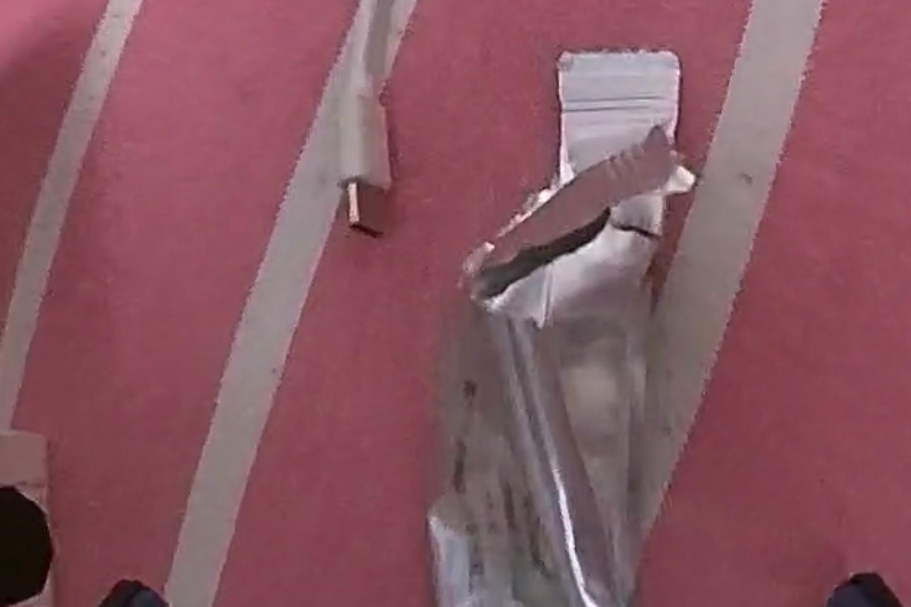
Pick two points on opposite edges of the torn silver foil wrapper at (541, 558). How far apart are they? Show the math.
Actual size ~ 2.9 cm
Opposite edges: (433, 547), (634, 569)
Apparent size = sqrt((634 - 433)**2 + (569 - 547)**2) = 202 px
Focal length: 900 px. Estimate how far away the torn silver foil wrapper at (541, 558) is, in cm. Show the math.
Depth = focal length * actual size / apparent size = 900 * 2.9 / 202 = 12.9 cm
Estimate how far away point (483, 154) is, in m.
0.139
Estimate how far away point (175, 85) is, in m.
0.160
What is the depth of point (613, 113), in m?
0.128
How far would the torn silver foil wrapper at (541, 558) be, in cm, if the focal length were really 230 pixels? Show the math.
Depth = focal length * actual size / apparent size = 230 * 2.9 / 202 = 3.3 cm
